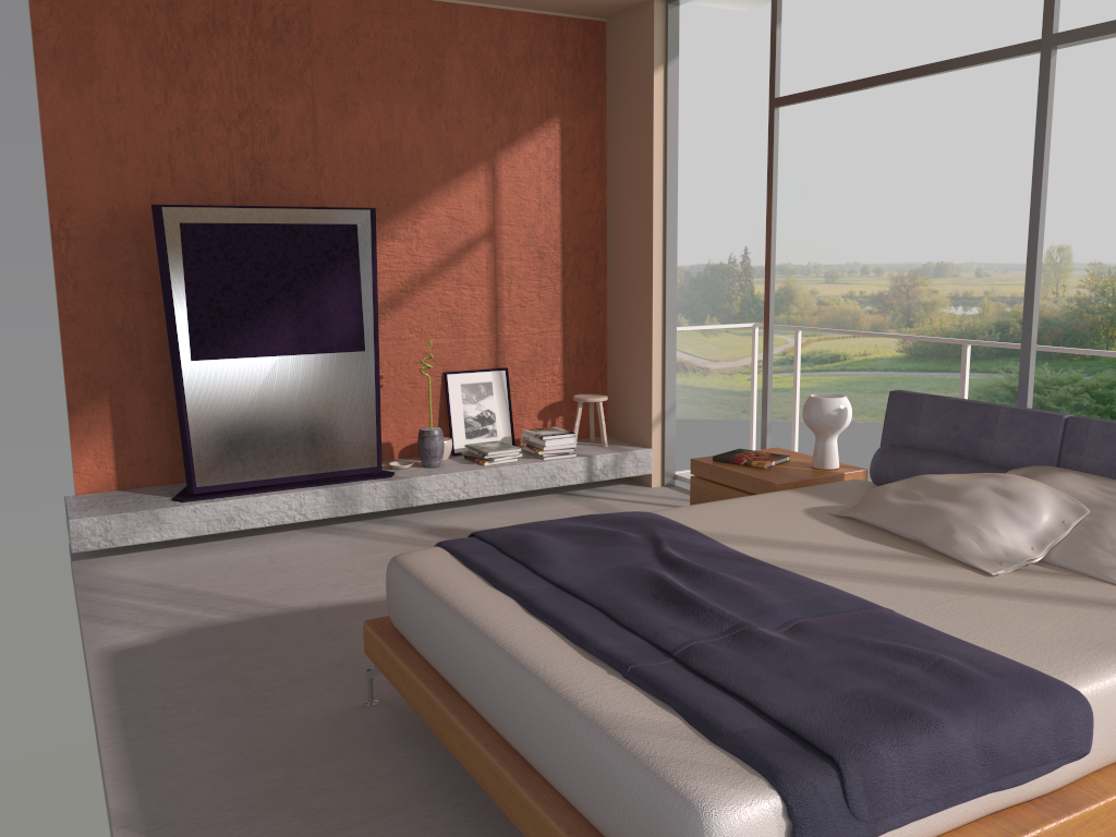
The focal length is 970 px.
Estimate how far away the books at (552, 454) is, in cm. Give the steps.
Edge pixels: (521, 452), (576, 455)
Actual size: about 36.2 cm
Size in pixels = sqrt((576 - 521)^2 + (455 - 452)^2) = 55 px
Distance = focal length * actual size / size in pixels = 970 * 36.2 / 55 = 638.4 cm
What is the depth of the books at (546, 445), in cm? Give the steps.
Edge pixels: (524, 444), (574, 440)
Actual size: about 33.5 cm
Size in pixels = sqrt((574 - 524)^2 + (444 - 440)^2) = 50 px
Distance = focal length * actual size / size in pixels = 970 * 33.5 / 50 = 649.9 cm
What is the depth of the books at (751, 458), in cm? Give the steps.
Edge pixels: (712, 456), (789, 460)
Actual size: about 37.3 cm
Size in pixels = sqrt((789 - 712)^2 + (460 - 456)^2) = 77 px
Distance = focal length * actual size / size in pixels = 970 * 37.3 / 77 = 469.9 cm
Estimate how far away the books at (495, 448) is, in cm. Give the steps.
Edge pixels: (462, 453), (519, 447)
Actual size: about 37.0 cm
Size in pixels = sqrt((519 - 462)^2 + (453 - 447)^2) = 57 px
Distance = focal length * actual size / size in pixels = 970 * 37.0 / 57 = 629.6 cm
